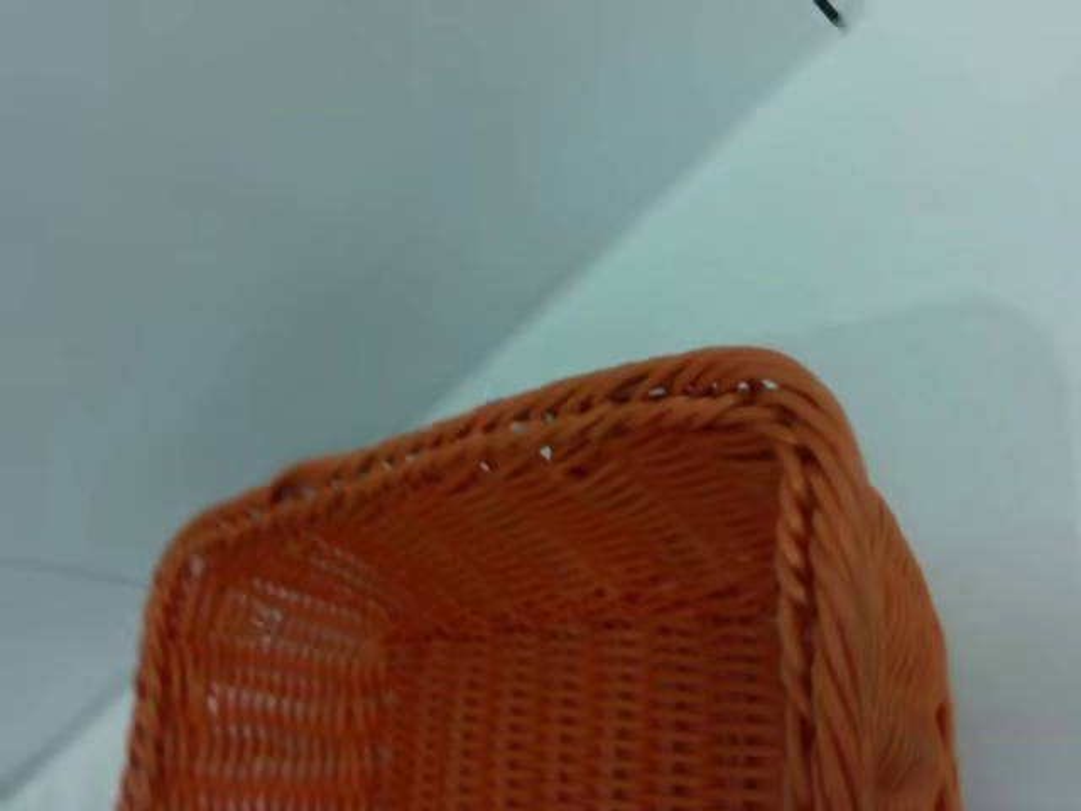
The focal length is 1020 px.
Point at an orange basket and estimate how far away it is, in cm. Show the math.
Pixel: (629, 587)
Edges: (156, 580), (923, 580)
Size in pixels = 923 − 156 = 767 px
Actual size ≈ 24.0 cm
Depth = focal length × actual size / size in pixels = 1020 × 24.0 / 767 = 31.9 cm
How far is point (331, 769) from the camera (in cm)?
37.0
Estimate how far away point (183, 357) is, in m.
0.389
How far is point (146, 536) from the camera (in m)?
0.471
